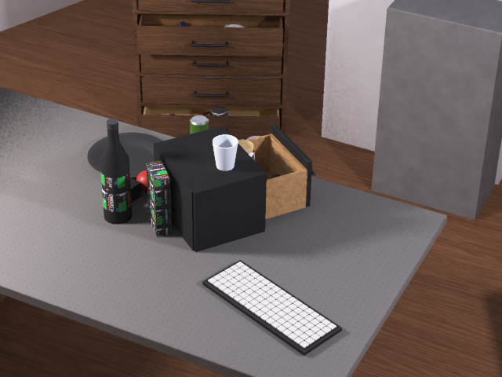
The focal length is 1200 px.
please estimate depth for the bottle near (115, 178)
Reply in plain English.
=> Seen from the camera, the bottle near (115, 178) lies at a depth of 3.16 metres.
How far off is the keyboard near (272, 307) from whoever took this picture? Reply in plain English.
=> Relative to the camera, the keyboard near (272, 307) sits at a depth of 2.94 metres.
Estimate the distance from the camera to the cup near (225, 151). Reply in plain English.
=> The camera sees the cup near (225, 151) at a depth of 3.08 metres.
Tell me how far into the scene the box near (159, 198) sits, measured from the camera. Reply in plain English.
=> Looking through the camera, the box near (159, 198) is about 3.13 metres away.
